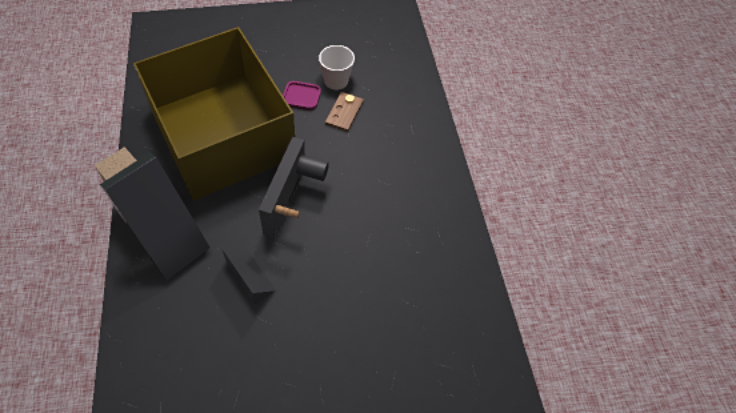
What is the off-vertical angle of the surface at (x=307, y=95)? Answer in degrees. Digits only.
89
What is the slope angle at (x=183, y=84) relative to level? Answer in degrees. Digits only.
90
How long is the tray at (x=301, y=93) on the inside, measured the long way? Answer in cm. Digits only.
7
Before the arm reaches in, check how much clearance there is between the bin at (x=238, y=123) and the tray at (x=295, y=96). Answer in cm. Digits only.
4
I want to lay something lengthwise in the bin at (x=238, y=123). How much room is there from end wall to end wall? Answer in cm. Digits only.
27
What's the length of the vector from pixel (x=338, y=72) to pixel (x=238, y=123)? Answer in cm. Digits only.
26
